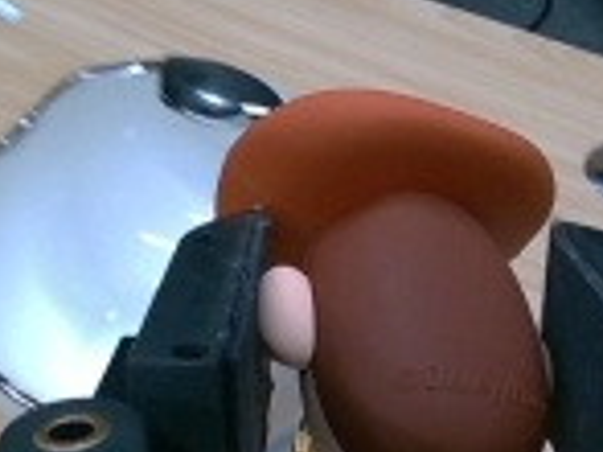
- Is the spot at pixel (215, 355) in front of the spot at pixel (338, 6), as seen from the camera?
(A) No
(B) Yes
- (B) Yes
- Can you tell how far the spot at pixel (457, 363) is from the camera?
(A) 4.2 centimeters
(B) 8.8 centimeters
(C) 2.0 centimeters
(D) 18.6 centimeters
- (B) 8.8 centimeters
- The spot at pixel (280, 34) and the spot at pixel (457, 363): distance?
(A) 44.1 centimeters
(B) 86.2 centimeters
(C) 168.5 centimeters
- (A) 44.1 centimeters
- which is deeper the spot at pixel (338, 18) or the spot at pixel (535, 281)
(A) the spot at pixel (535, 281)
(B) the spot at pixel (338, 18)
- (B) the spot at pixel (338, 18)
